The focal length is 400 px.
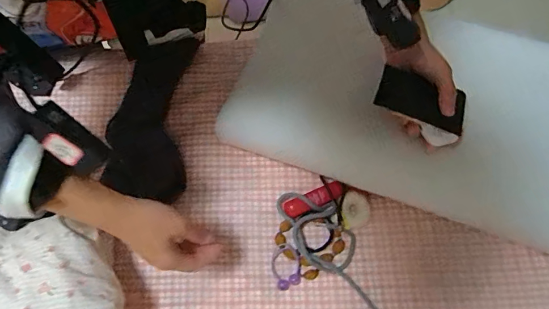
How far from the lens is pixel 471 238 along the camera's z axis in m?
0.54

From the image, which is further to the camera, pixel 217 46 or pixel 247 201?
pixel 217 46

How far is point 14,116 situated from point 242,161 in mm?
322

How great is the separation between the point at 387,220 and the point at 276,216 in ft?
0.52

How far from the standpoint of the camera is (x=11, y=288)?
1.405 ft

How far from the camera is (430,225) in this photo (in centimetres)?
55.5

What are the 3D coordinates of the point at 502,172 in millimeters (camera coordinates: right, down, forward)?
(311, 24, 543)

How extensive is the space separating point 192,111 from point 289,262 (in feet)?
0.89

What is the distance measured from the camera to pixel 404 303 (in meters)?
0.53

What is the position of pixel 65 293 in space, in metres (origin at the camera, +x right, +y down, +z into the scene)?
(-0.223, 0.149, 0.426)

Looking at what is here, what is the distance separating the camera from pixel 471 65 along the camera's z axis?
0.60 metres

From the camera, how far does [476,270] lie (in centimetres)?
53.4

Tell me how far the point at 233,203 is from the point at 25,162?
0.981ft

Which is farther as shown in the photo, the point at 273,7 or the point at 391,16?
the point at 273,7

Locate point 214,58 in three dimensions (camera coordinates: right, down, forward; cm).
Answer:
(-9.8, -15.7, 65.3)

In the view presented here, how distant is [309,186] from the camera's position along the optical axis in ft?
1.92

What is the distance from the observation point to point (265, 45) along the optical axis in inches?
25.77

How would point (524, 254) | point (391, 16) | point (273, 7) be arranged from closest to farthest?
point (391, 16)
point (524, 254)
point (273, 7)

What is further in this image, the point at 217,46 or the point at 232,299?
the point at 217,46

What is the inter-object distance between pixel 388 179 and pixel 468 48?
23.1 centimetres

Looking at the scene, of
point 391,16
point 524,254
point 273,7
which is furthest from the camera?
point 273,7

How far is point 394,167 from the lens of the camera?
0.59 metres

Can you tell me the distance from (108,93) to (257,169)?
0.27m
